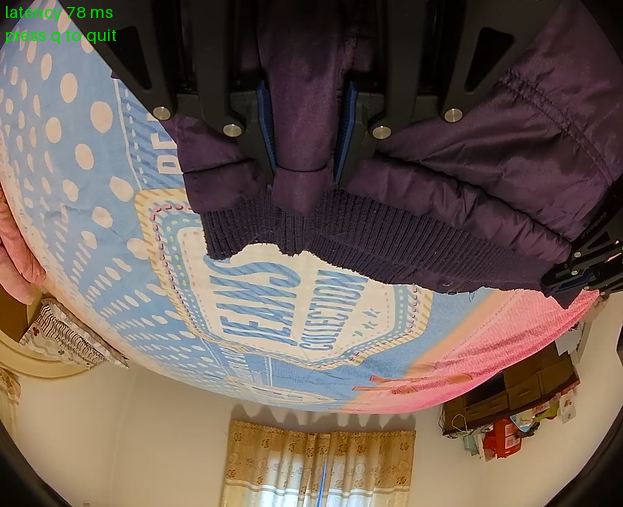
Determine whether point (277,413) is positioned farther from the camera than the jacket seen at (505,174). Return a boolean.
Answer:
true
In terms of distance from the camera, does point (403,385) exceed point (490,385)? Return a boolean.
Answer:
false
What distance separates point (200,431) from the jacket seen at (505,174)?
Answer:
210.1 centimetres
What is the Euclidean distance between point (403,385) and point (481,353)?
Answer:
23.6 centimetres
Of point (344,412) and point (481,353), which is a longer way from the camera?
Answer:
point (344,412)
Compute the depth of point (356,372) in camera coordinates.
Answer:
39.5 centimetres
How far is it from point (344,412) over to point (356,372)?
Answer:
71.0 centimetres
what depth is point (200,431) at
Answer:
124.4 centimetres
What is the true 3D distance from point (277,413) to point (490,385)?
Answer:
169.4 centimetres
